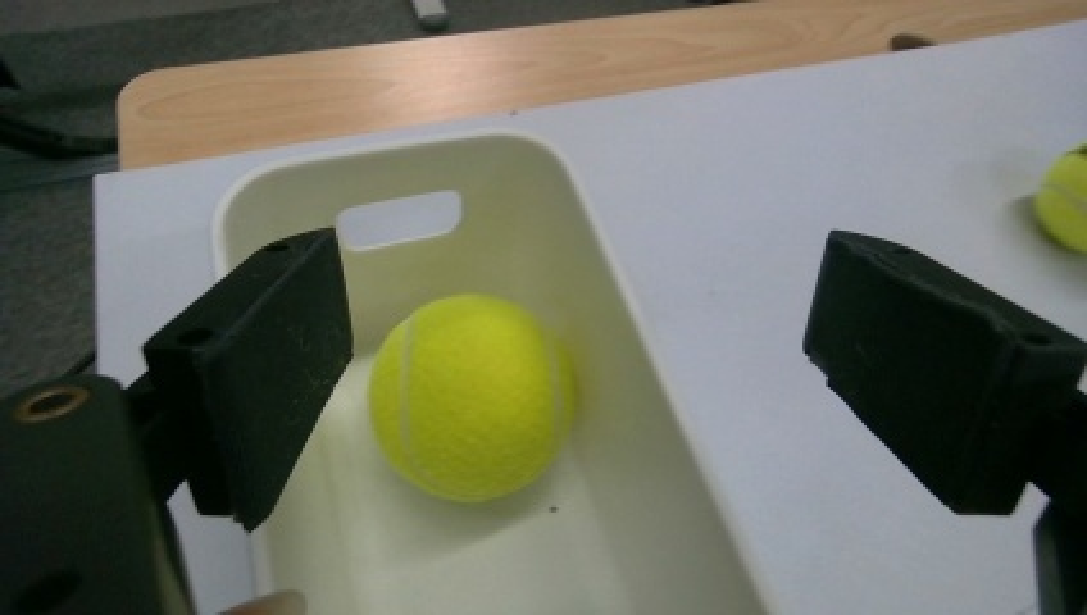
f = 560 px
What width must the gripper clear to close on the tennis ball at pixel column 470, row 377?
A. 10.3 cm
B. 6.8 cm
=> B
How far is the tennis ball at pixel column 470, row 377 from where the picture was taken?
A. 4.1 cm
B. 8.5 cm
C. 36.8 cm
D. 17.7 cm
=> D
